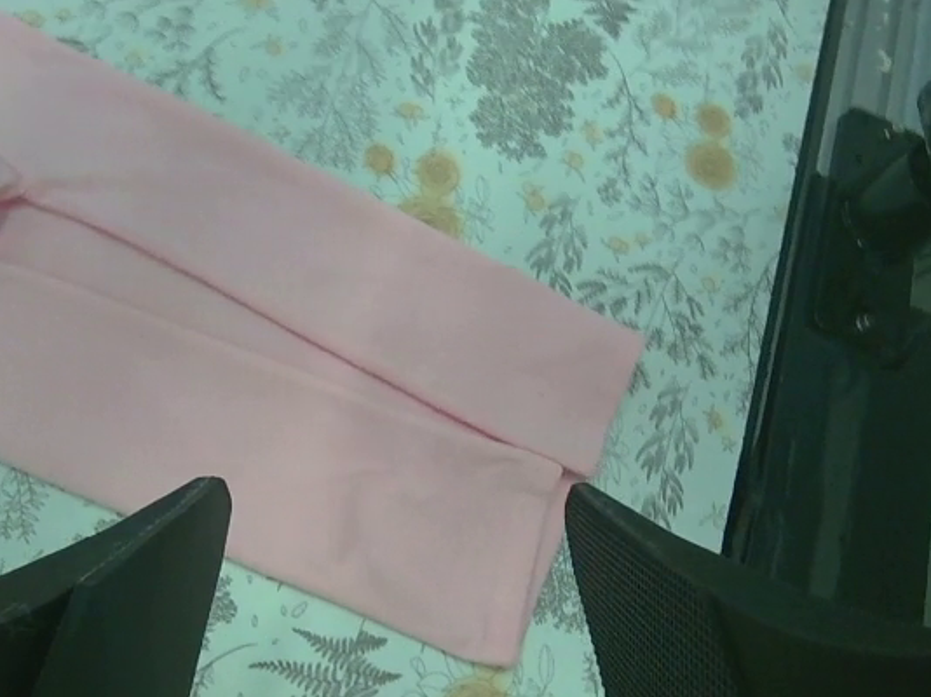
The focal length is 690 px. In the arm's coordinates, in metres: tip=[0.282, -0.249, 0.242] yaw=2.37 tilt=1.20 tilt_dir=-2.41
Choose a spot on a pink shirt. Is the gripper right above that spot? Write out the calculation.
Pink shirt: at (110, 293)
Where the gripper would land: (318, 577)
Offset right in the image ≈ -0.124 m
Offset up in the image ≈ 0.154 m
Image right, in the arm's axes = (cos(yaw), sin(yaw)) = (cos(2.37), sin(2.37)) = (-0.717, 0.697)
Image up, in the arm's axes = (-sin(yaw), cos(yaw)) = (-0.697, -0.717)
Move = offset right × image right + offset up × image up = -0.124 × (-0.717, 0.697) + 0.154 × (-0.697, -0.717) = (-0.018, -0.197) m
Target = tip + move = (0.282, -0.249) + (-0.018, -0.197) = (0.264, -0.446) m
Length of the move = √((-0.018)² + (-0.197)²) = 0.198 m
Lined up (within 0.02 m)? 0.198 ≥ 0.02, so no
